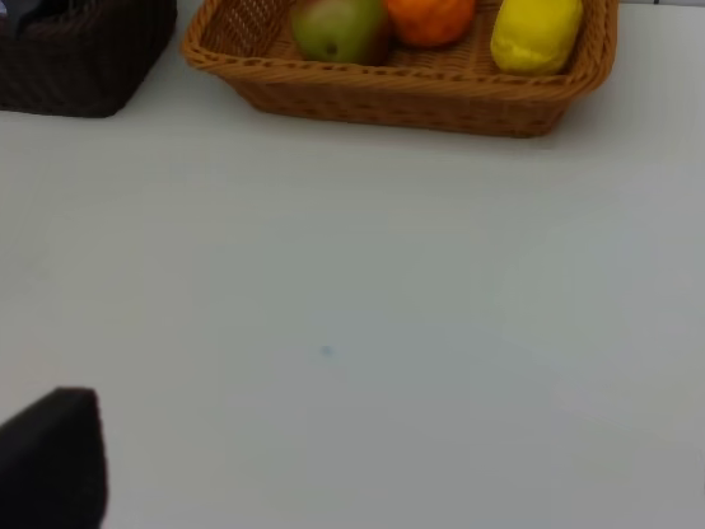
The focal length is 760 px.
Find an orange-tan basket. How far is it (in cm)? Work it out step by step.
Position in the image: (401, 96)
Edge pixels: (192, 20), (617, 37)
Size in the image = sqrt((617 - 192)^2 + (37 - 20)^2) = 425 px
True size: about 29.8 cm
Depth = focal length * true size / size in the image = 760 * 29.8 / 425 = 53.3 cm
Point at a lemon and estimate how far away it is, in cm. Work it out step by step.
Position in the image: (537, 23)
Edge pixels: (498, 15), (576, 38)
Size in the image = sqrt((576 - 498)^2 + (38 - 15)^2) = 81 px
True size: about 5.7 cm
Depth = focal length * true size / size in the image = 760 * 5.7 / 81 = 53.5 cm
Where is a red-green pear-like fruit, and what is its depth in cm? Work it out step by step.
Position in the image: (340, 20)
Edge pixels: (290, 16), (388, 22)
Size in the image = sqrt((388 - 290)^2 + (22 - 16)^2) = 98 px
True size: about 7.3 cm
Depth = focal length * true size / size in the image = 760 * 7.3 / 98 = 56.6 cm
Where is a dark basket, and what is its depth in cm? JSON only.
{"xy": [83, 60], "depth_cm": 53.8}
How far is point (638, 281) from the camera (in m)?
0.456
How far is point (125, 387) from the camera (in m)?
0.440
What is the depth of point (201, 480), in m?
0.398
